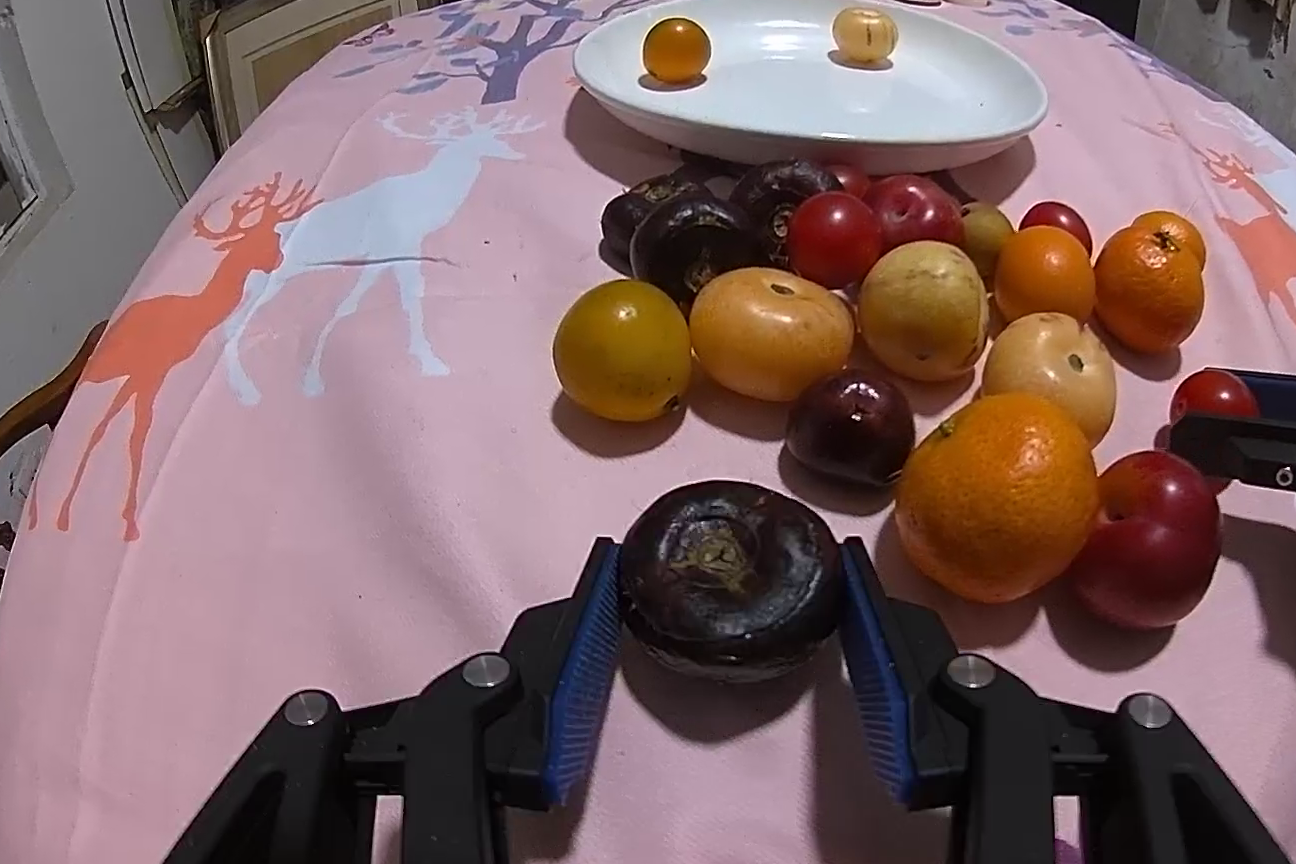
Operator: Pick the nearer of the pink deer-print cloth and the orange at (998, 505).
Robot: the orange
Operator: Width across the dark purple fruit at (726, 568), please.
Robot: 1.6 inches
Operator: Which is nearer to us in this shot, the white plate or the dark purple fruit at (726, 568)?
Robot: the dark purple fruit
